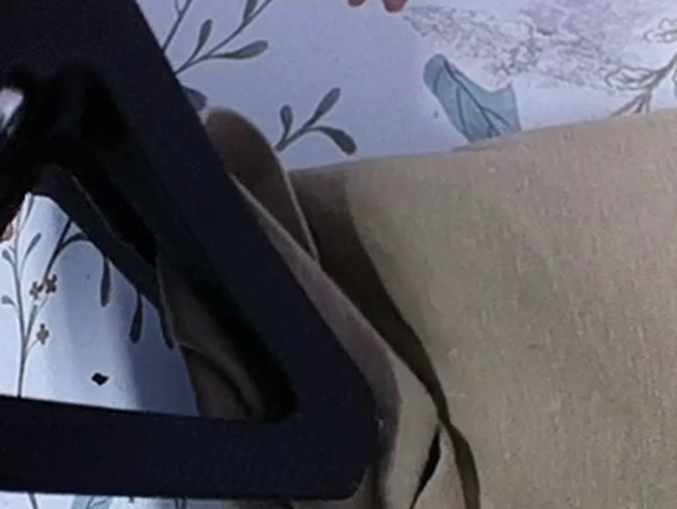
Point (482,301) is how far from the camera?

3.5 inches

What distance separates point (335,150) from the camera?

4.5 inches

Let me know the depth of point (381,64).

4.5 inches

